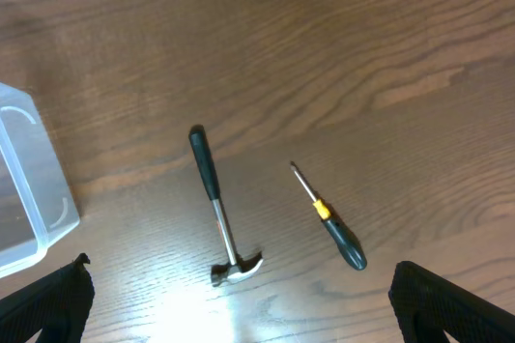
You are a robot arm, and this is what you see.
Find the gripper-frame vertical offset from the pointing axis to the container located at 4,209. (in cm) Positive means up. -12
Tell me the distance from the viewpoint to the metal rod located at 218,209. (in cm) 37
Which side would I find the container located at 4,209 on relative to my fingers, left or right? left
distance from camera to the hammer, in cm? 37
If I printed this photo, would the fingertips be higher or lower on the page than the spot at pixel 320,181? lower
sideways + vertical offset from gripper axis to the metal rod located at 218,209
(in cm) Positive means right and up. (-3, -12)
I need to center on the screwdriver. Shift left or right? right
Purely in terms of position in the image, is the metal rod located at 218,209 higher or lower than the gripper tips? higher
